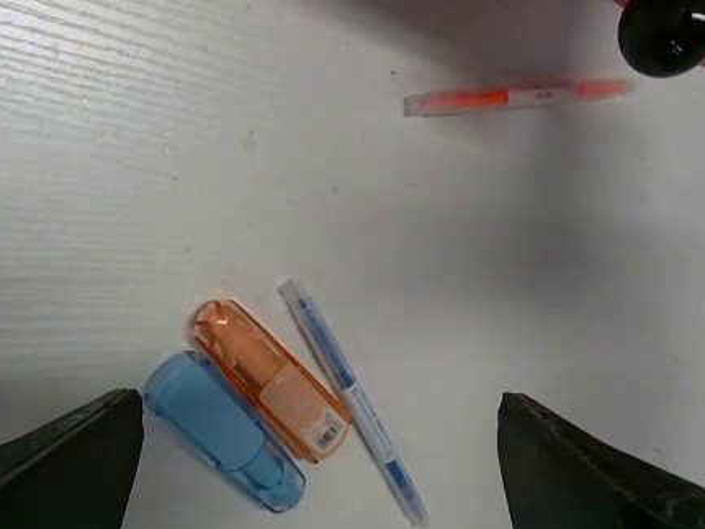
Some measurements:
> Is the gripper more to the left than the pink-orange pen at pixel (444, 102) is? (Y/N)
Y
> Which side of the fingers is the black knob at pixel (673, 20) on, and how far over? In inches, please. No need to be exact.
4in to the right
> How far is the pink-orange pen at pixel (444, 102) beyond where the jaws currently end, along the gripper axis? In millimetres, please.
167mm
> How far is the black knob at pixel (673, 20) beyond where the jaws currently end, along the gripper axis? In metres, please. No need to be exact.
0.12m
